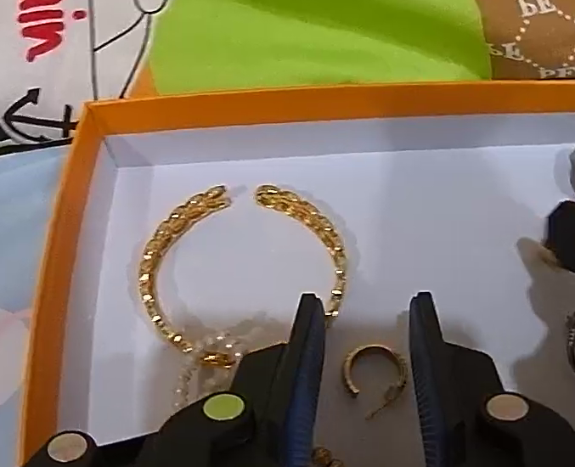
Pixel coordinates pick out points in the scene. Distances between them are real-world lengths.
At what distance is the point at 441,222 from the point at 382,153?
3.0 centimetres

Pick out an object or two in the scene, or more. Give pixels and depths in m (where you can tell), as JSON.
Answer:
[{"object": "orange box", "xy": [60, 267], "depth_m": 0.131}, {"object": "gold hoop earring", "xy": [374, 368]}, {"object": "gold chain bracelet", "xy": [188, 250]}]

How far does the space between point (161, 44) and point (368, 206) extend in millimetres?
113

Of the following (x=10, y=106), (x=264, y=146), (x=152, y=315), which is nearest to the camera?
(x=152, y=315)

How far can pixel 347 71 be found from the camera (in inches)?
8.39

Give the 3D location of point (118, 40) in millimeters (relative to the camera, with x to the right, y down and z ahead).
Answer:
(-72, -77, 198)

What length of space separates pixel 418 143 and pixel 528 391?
87mm

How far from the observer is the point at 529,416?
72mm

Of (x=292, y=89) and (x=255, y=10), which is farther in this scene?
(x=255, y=10)

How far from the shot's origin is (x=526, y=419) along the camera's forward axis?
72 millimetres

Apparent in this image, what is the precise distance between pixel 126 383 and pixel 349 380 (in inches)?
2.38

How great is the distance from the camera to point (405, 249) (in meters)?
0.154

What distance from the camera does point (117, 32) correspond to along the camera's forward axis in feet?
0.650

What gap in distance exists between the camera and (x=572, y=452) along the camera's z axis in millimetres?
63

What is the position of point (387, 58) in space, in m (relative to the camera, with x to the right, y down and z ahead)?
(0.042, -0.075, 0.212)

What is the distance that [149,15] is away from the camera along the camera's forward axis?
20.3cm

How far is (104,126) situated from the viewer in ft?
0.514

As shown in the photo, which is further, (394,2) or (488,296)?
(394,2)
